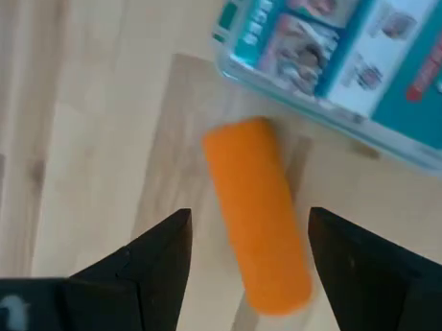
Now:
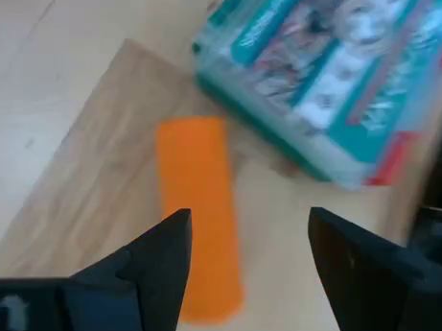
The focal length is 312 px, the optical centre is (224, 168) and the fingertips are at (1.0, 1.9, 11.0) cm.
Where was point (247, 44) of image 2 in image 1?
[252, 40]
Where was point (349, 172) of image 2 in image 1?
[428, 157]
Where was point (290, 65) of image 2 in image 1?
[313, 44]
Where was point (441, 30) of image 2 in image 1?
out of view
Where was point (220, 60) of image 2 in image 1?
[233, 64]
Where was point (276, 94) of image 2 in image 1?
[298, 86]
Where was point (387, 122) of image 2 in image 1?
out of view
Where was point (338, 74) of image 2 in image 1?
[385, 32]
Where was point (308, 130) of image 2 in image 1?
[354, 117]
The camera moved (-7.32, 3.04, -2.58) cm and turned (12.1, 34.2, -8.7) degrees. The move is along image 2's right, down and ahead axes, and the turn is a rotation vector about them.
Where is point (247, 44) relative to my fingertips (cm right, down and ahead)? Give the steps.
In image 1: (252, 40)
Lens distortion: small
Without the rotation = (252, 40) rotated by (-12.1, -34.2, 8.7) degrees = (72, 94)
Parallax in x = 72 - 247 = -175 px
Pixels from centre = 72 - 224 = -152 px
Depth = (focal length × move right - pixels from centre × move ahead) / parallax = (312 × (-7.32) - (-152) × (-2.58)) / (-175) = (-2283.84 - 392.16) / (-175) = -2676 / (-175) = 15.3 cm
Right of the camera = (x - centre x) × depth / focal length = (247 - 224) × 15.3 / 312 = 1.1 cm
Down from the camera = (y - centre y) × depth / focal length = (44 - 168) × 15.3 / 312 = -6.1 cm
Offset = (right, down, depth) - fingertips = (1.1, -6.1, 15.3) - (1.0, 1.9, 11.0) = (0.1, -8.0, 4.3) cm
Between the fingers? no
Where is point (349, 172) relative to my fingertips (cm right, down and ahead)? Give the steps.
In image 1: (428, 157)
Lens distortion: small
Without the rotation = (428, 157) rotated by (-12.1, -34.2, 8.7) degrees = (215, 235)
Parallax in x = 215 - 349 = -134 px
Pixels from centre = 215 - 224 = -9 px
Depth = (focal length × move right - pixels from centre × move ahead) / parallax = (312 × (-7.32) - (-9) × (-2.58)) / (-134) = (-2283.84 - 23.22) / (-134) = -2307.06 / (-134) = 17.2 cm
Right of the camera = (x - centre x) × depth / focal length = (349 - 224) × 17.2 / 312 = 6.9 cm
Down from the camera = (y - centre y) × depth / focal length = (172 - 168) × 17.2 / 312 = 0.2 cm
Offset = (right, down, depth) - fingertips = (6.9, 0.2, 17.2) - (1.0, 1.9, 11.0) = (5.9, -1.7, 6.2) cm
Between the fingers? no
